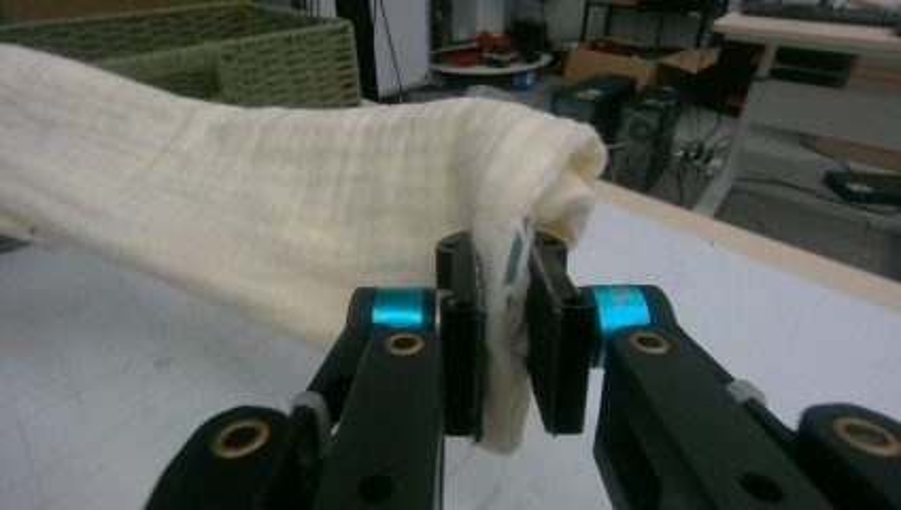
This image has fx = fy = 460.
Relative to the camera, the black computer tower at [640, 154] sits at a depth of 1644 mm.
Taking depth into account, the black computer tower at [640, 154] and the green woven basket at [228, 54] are 1523 mm apart.
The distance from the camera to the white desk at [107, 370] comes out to 259 mm.
